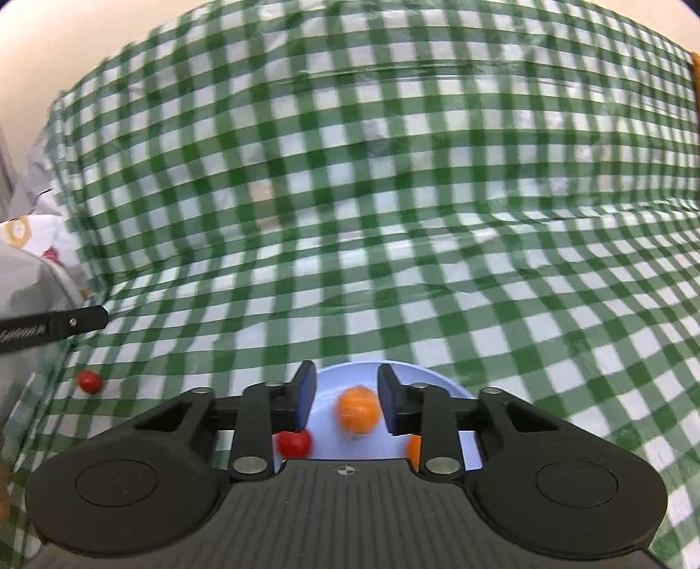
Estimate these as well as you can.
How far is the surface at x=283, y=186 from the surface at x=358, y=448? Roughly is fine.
About 15 in.
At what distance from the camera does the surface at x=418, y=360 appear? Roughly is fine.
About 12 in.
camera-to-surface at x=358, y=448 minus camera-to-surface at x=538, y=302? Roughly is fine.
About -3 in.
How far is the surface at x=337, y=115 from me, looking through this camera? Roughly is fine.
About 17 in.
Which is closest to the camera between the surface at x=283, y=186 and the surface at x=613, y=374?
The surface at x=613, y=374.
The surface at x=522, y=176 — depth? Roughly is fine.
About 18 in.
